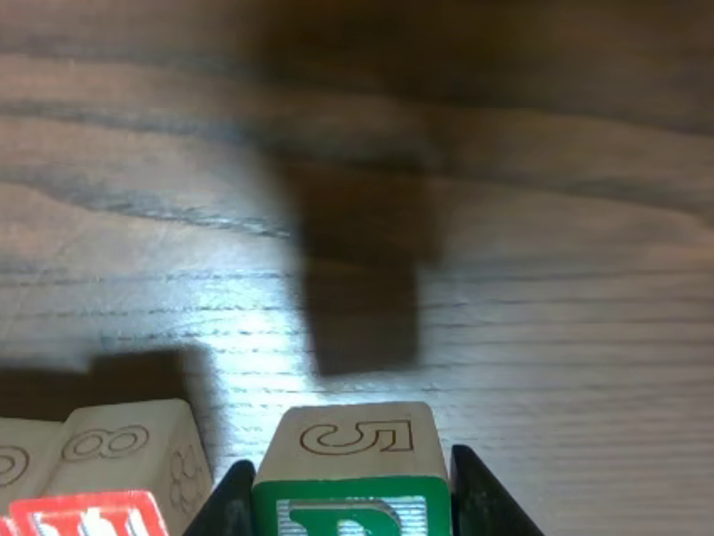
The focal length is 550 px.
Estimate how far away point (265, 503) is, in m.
0.08
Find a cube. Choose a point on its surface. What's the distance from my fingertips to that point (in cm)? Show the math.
Where the fingertips would meet: at (337, 501), depth ≈ 9.5 cm
Cube: at (352, 498), depth ≈ 7.9 cm
Ahead = object depth - fingertip depth = 7.9 - 9.5 = -1.6 cm
Right of the fingertips ≈ 0.2 cm
Down from the fingertips ≈ -0.6 cm
Total distance = sqrt(ahead^2 + right^2 + down^2) = sqrt((-1.6)^2 + 0.2^2 + (-0.6)^2) = 1.7 cm
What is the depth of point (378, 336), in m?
0.12
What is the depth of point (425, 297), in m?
0.12
